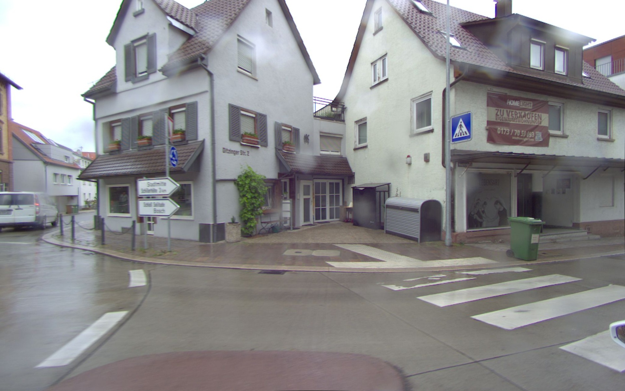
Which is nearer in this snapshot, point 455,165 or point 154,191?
point 154,191

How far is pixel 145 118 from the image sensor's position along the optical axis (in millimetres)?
12097

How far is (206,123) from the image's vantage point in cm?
1018

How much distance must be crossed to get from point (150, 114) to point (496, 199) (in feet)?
42.1

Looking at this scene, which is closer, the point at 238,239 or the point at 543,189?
the point at 238,239

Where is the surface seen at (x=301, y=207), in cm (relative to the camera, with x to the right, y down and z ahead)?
(-62, 41, 1490)

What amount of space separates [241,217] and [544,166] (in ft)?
38.5

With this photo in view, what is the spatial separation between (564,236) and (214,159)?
13.4 meters

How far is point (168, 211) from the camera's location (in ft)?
28.9

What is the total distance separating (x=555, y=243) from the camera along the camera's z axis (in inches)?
444

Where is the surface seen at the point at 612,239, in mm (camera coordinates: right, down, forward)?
(11569, 1577, 12467)

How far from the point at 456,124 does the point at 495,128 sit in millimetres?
2685

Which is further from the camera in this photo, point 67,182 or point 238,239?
point 67,182

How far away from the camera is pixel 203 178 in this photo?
10.4m

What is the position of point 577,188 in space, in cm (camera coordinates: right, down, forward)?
(1091, -37, 1333)

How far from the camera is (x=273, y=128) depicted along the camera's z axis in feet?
43.4

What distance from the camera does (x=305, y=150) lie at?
50.6 ft

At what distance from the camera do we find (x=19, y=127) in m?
40.5

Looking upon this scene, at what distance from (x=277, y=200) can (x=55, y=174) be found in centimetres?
4256

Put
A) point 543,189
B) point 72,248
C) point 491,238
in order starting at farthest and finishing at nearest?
point 543,189 → point 491,238 → point 72,248

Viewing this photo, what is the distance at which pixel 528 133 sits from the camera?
12.1 meters

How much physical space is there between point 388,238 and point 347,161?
6689 mm

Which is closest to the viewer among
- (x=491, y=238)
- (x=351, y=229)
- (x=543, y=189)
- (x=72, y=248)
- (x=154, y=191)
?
(x=154, y=191)
